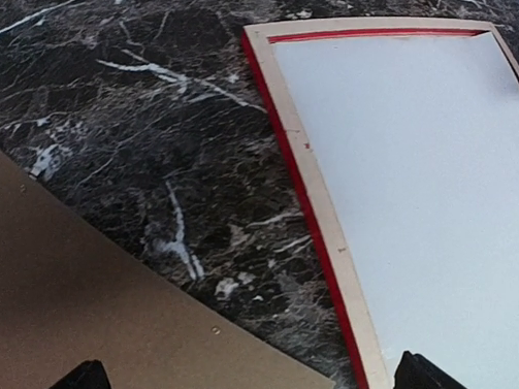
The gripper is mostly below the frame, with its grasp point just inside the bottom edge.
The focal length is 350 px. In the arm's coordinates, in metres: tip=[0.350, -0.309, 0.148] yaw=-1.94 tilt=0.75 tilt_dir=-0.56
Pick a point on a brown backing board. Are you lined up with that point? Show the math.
Brown backing board: pixel (32, 296)
Where the gripper would land if lowered straight down: (217, 342)
Offset right in the image ≈ -0.127 m
Offset up in the image ≈ 0.023 m
Image right, in the arm's axes = (cos(yaw), sin(yaw)) = (cos(-1.94), sin(-1.94)) = (-0.361, -0.933)
Image up, in the arm's axes = (-sin(yaw), cos(yaw)) = (0.933, -0.361)
Move = offset right · image right + offset up · image up = -0.127 · (-0.361, -0.933) + 0.023 · (0.933, -0.361) = (0.067, 0.110) m
New position = tip + move = (0.350, -0.309) + (0.067, 0.110) = (0.417, -0.199) m
Distance to move = √(0.067² + 0.110²) = 0.129 m
Lined up (within 0.02 m)? 0.129 ≥ 0.02, so no
